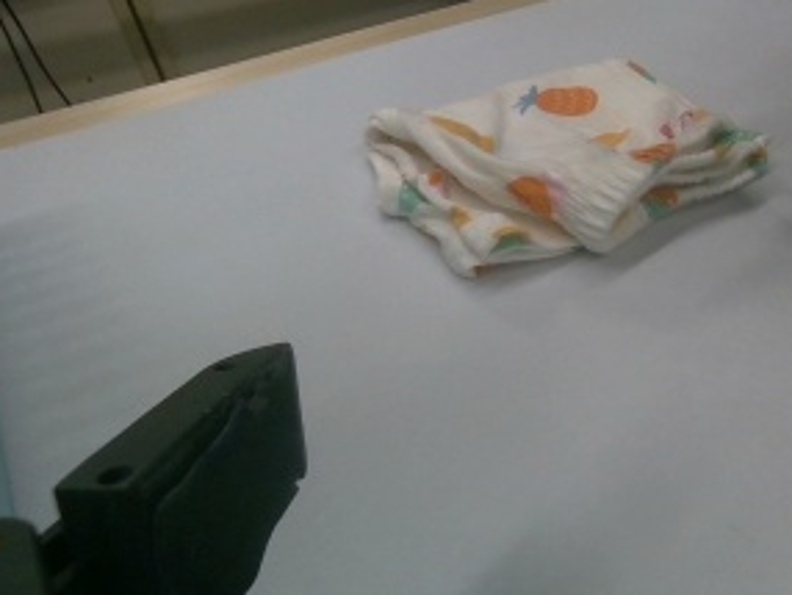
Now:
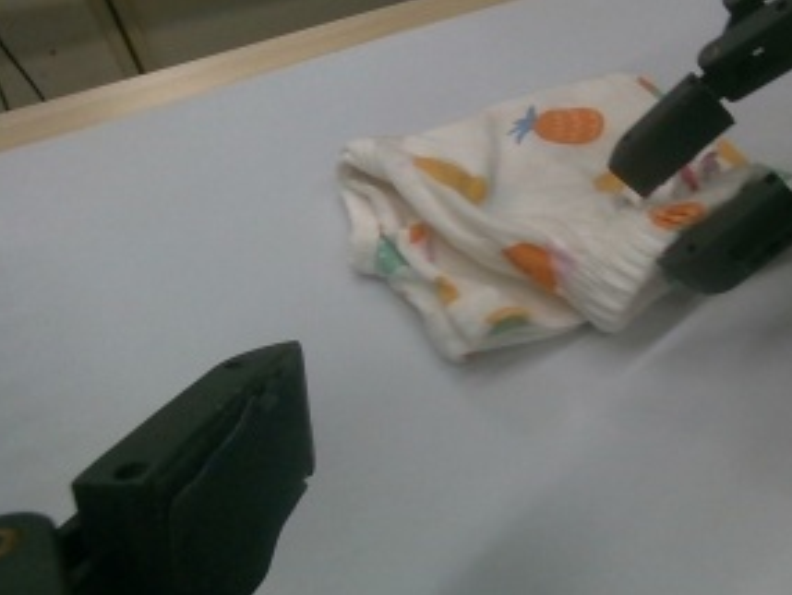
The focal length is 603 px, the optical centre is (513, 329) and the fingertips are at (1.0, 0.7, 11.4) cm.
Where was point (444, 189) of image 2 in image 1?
[458, 139]
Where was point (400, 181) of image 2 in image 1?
[420, 135]
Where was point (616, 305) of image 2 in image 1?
[602, 224]
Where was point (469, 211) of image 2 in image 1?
[478, 155]
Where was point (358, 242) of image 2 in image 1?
[384, 187]
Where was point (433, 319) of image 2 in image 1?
[448, 242]
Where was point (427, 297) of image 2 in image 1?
[443, 225]
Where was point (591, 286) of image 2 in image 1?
[581, 209]
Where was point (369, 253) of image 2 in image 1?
[394, 195]
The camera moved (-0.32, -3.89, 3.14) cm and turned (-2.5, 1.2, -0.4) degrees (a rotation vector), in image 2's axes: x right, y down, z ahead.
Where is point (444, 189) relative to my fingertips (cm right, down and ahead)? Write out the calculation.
Match in image 1: (458, 139)
Lens distortion: small
With the camera's turn undone = (458, 139) rotated by (2.5, -1.2, 0.4) degrees = (446, 109)
Shift in y = 109 - 189 = -80 px
Pixels from centre = 109 - 329 = -220 px
Depth = (focal length * move down - pixels from centre * move ahead) / shift = (603 * (-3.89) - (-220) * 3.14) / (-80) = (-2345.67 - (-690.8)) / (-80) = -1654.87 / (-80) = 20.7 cm
Right of the camera = (x - centre x) * depth / focal length = (444 - 513) * 20.7 / 603 = -2.4 cm
Down from the camera = (y - centre y) * depth / focal length = (189 - 329) * 20.7 / 603 = -4.8 cm
From the fingertips = (right, down, depth) - fingertips = (-2.4, -4.8, 20.7) - (1.0, 0.7, 11.4) = (-3.4, -5.5, 9.3) cm
If I closed now, would that point be between the fingertips? no
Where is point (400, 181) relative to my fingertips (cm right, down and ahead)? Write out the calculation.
Match in image 1: (420, 135)
Lens distortion: small
With the camera's turn undone = (420, 135) rotated by (2.5, -1.2, 0.4) degrees = (407, 104)
Shift in y = 104 - 181 = -77 px
Pixels from centre = 104 - 329 = -225 px
Depth = (focal length * move down - pixels from centre * move ahead) / shift = (603 * (-3.89) - (-225) * 3.14) / (-77) = (-2345.67 - (-706.5)) / (-77) = -1639.17 / (-77) = 21.3 cm
Right of the camera = (x - centre x) * depth / focal length = (400 - 513) * 21.3 / 603 = -4.0 cm
Down from the camera = (y - centre y) * depth / focal length = (181 - 329) * 21.3 / 603 = -5.2 cm
From the fingertips = (right, down, depth) - fingertips = (-4.0, -5.2, 21.3) - (1.0, 0.7, 11.4) = (-5.0, -5.9, 9.9) cm
If I closed now, would that point be between the fingertips? no
